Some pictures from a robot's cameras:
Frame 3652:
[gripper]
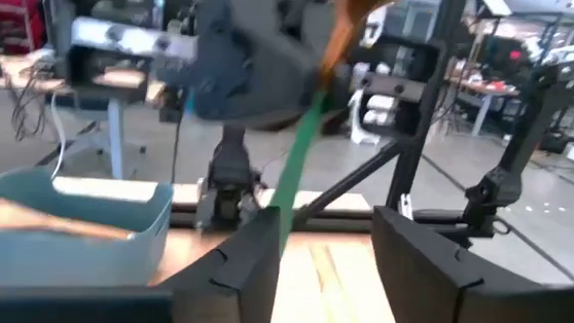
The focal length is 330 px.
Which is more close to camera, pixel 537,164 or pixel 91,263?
Pixel 91,263
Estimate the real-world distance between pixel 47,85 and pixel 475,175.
About 12.9ft
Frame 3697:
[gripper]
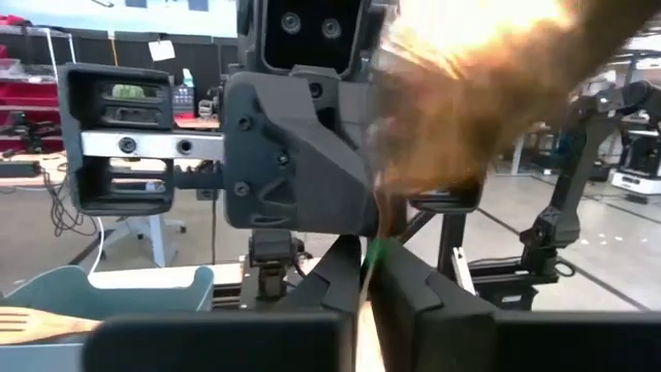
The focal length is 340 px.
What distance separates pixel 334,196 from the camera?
About 0.3ft
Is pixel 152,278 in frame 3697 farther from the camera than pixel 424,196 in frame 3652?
No
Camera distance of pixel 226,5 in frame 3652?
About 0.4ft
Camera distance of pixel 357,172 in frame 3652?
About 2.3ft
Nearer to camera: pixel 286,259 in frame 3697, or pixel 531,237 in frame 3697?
Pixel 286,259 in frame 3697
